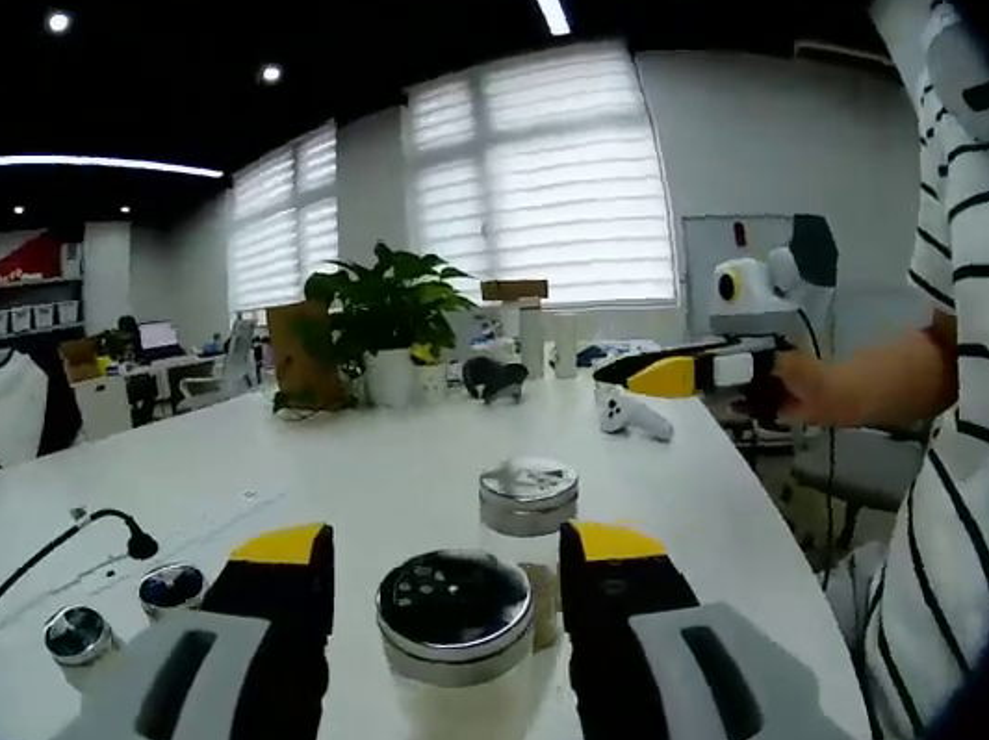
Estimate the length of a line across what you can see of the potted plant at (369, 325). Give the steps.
True size ≈ 29.7 cm
Edge pixels: (340, 365), (423, 256)
Apparent size = √((423 − 340)² + (365 − 256)²) = 137 px
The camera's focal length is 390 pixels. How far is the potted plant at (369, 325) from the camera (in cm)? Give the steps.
Depth = focal length × true size / apparent size = 390 × 29.7 / 137 = 84.5 cm
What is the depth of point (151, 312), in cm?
397.0
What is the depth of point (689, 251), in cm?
164.7
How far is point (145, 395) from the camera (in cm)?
273.1
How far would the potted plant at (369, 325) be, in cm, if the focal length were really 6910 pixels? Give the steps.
Depth = focal length × true size / apparent size = 6910 × 29.7 / 137 = 1498.0 cm
